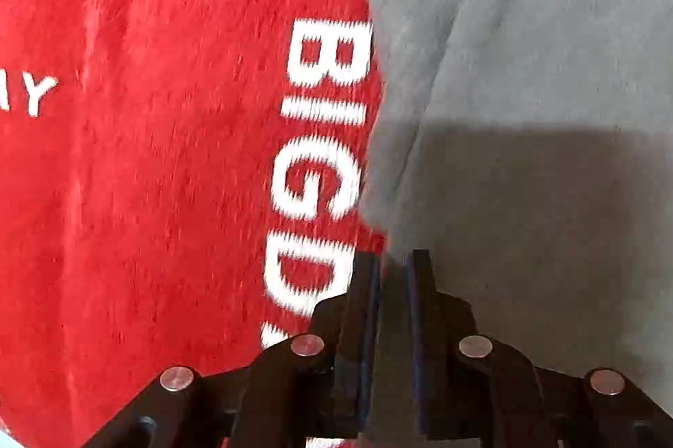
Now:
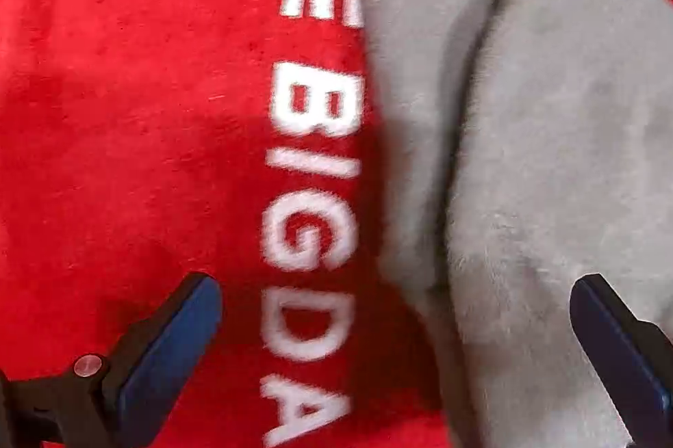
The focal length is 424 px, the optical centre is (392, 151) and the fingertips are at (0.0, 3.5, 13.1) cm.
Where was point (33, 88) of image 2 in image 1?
[111, 77]
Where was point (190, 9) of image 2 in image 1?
out of view
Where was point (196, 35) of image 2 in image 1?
[225, 15]
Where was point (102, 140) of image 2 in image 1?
[154, 116]
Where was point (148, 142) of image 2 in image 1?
[185, 112]
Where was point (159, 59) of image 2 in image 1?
[197, 40]
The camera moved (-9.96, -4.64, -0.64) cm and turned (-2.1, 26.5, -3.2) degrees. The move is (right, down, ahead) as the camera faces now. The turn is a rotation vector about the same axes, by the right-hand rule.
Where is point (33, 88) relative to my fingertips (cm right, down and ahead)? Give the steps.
Same point in image 1: (111, 77)
Lens distortion: too large to triangulate
Estimated depth ≈ 11.7 cm
Right of the camera ≈ -13.8 cm
Down from the camera ≈ -2.4 cm
From the fingertips = (right, down, depth) - fingertips = (-13.8, -2.4, 11.7) - (0.0, 3.5, 13.1) = (-13.8, -5.9, -1.4) cm
Between the fingers? no
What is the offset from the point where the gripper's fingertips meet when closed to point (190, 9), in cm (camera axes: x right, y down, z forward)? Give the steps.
Same point in image 1: out of view, so can't triangulate
Estimated depth ≈ 14.9 cm
Right of the camera ≈ -8.1 cm
Down from the camera ≈ -5.7 cm
From the fingertips = (right, down, depth) - fingertips = (-8.1, -5.7, 14.9) - (0.0, 3.5, 13.1) = (-8.1, -9.2, 1.8) cm
Between the fingers? no
